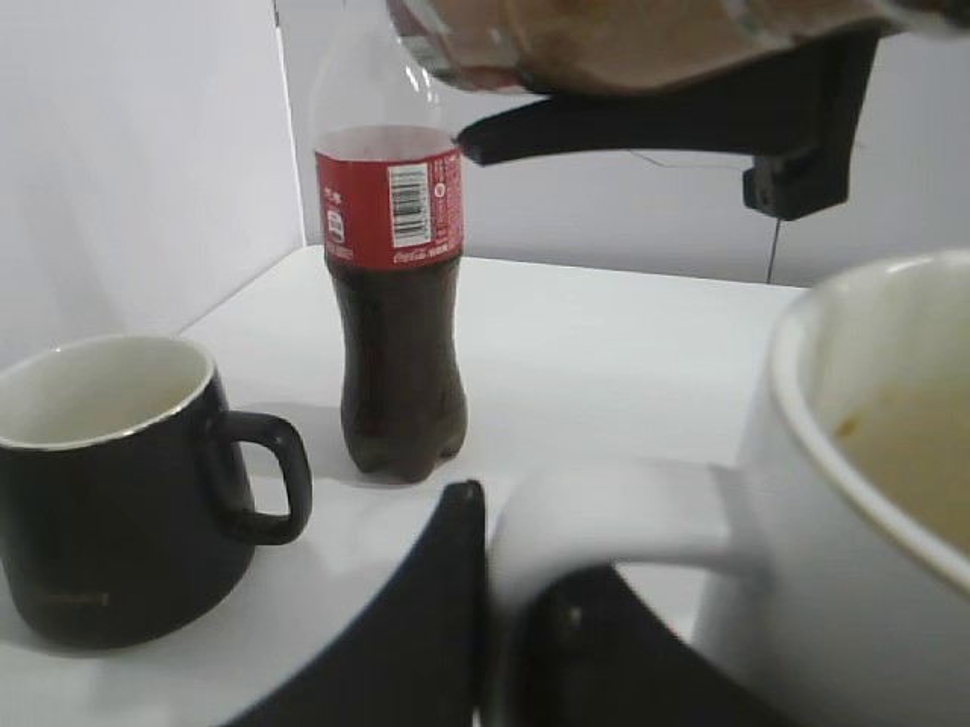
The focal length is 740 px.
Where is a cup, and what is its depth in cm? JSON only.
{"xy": [132, 529], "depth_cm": 25.3}
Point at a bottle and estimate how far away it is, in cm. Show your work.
Pixel: (388, 159)
Opposite edges: (325, 247), (463, 233)
Apparent span = √((463 - 325)² + (247 - 233)²) = 139 px
True span ≈ 5.9 cm
Distance from the camera = focal length × true span / apparent span = 740 × 5.9 / 139 = 31.4 cm
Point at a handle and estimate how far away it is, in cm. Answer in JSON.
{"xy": [264, 430], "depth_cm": 26.9}
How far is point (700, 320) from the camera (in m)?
0.514
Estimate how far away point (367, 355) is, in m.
0.331
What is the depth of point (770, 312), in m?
0.526
